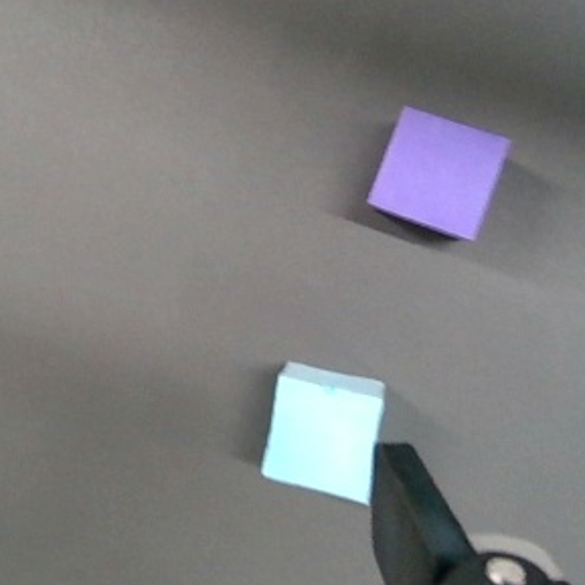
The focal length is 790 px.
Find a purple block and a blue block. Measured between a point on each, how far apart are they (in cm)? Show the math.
Purple block: pixel (438, 171), depth ≈ 44.7 cm
Blue block: pixel (322, 432), depth ≈ 45.2 cm
Offset in the image plane ≈ 16.4 cm
Depth offset = 45.2 − 44.7 = 0.5 cm
Total distance = √(offset in the image plane² + depth offset²) = √(16.4² + 0.5²) = 16.4 cm
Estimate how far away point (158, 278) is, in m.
0.54
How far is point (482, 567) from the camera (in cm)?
10.5
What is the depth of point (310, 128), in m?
0.52
